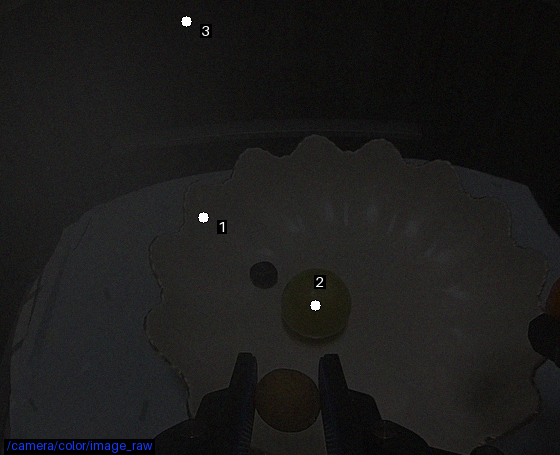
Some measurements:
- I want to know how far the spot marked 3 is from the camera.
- 453 millimetres
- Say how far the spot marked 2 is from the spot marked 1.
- 112 millimetres
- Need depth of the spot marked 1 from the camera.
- 266 millimetres
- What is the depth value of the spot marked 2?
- 216 millimetres
